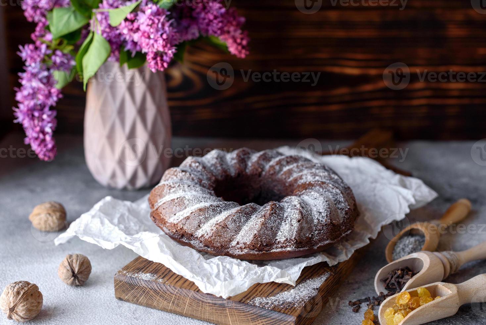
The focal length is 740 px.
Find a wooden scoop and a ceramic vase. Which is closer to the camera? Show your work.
Wooden scoop: at (432, 227), depth: about 81.9 cm
Ceramic vase: at (126, 127), depth: about 94.0 cm
Comparison: 81.9 < 94.0
Closer: wooden scoop
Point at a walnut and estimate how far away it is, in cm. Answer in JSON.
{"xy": [48, 216], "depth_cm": 86.1}
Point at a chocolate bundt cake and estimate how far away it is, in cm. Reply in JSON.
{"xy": [254, 205], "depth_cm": 76.8}
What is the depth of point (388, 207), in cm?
86.5
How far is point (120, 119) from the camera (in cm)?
93.9
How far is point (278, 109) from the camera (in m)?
1.202
